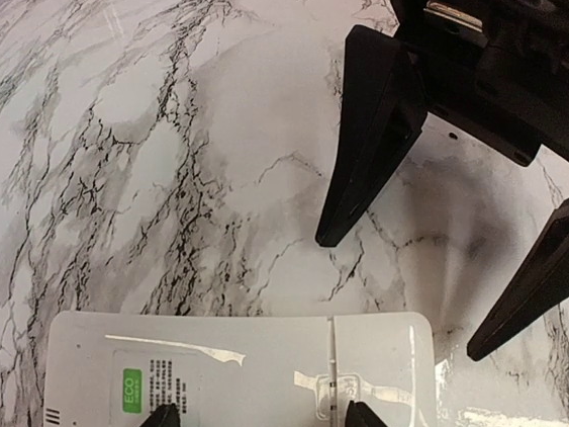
Euclidean distance, fingertips → the green label at x=132, y=377 (metres)? Round it. About 0.05 m from the green label at x=132, y=377.
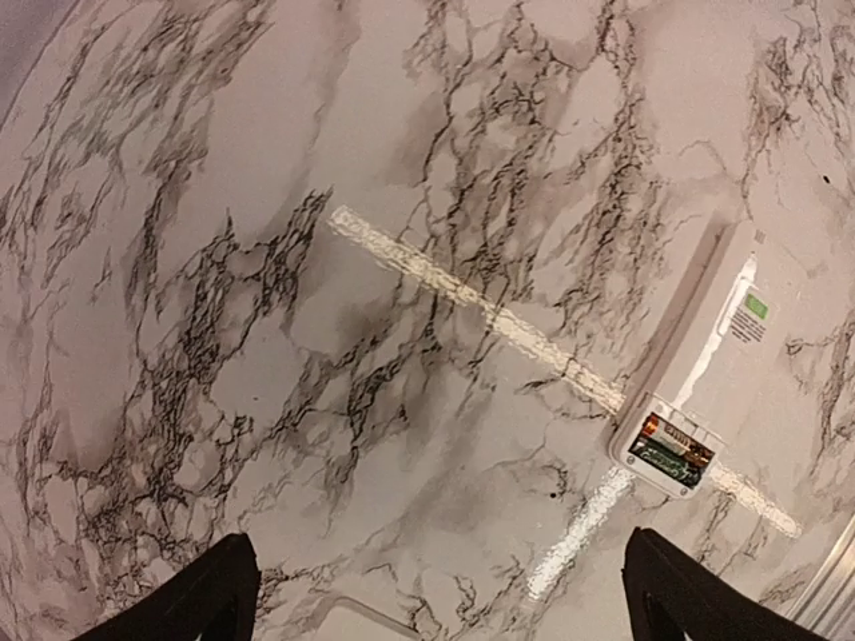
Euclidean distance, fingertips → the green battery at x=645, y=448 (metres)? Round it. About 0.14 m from the green battery at x=645, y=448.
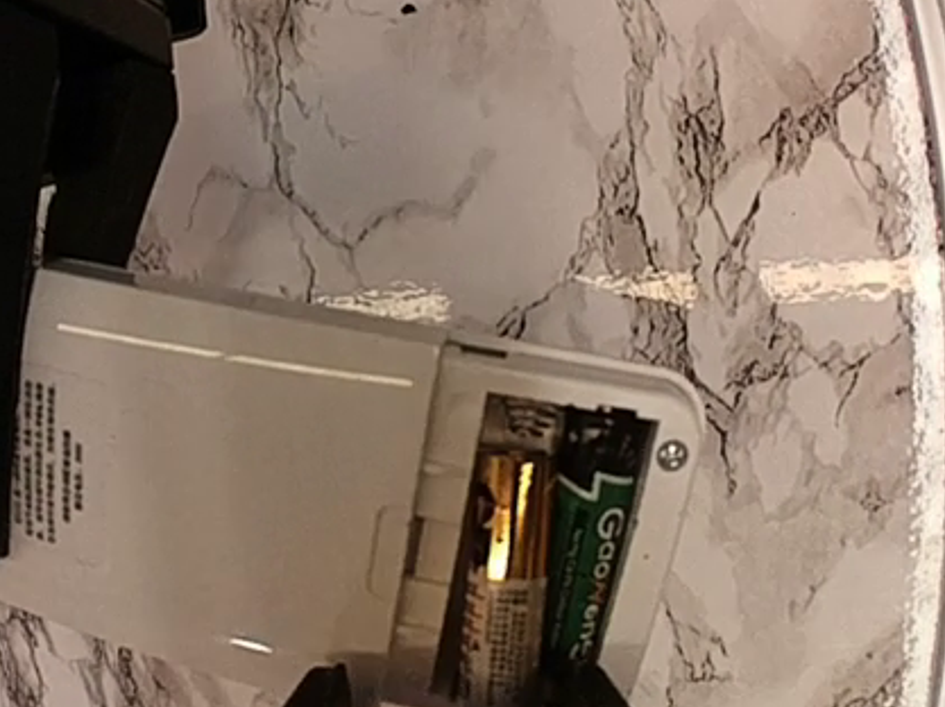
Euclidean distance, fingertips → the green-labelled battery at x=601, y=458 (metres)? Round it. About 0.04 m from the green-labelled battery at x=601, y=458.
